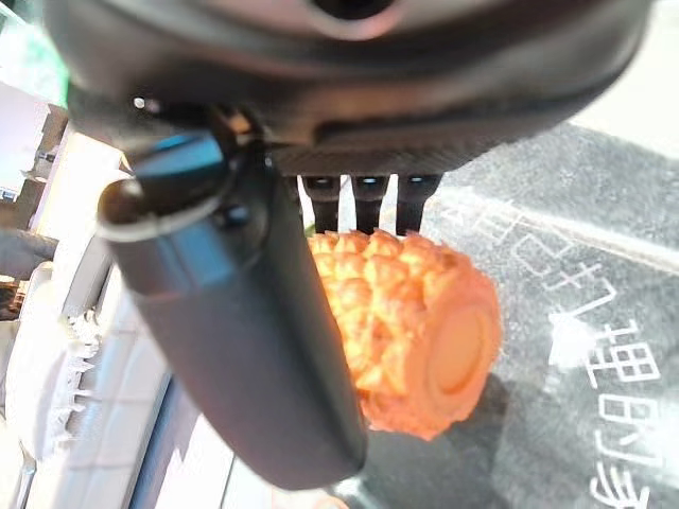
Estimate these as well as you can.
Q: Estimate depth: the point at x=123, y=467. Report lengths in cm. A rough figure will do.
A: About 102 cm
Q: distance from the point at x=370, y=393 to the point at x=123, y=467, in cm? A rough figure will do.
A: About 130 cm
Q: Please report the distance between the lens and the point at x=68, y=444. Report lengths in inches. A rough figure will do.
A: About 36 in
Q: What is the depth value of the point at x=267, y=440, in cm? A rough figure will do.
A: About 6 cm
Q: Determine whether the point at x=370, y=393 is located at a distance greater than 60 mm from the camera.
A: Yes
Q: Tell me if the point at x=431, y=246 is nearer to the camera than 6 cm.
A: No
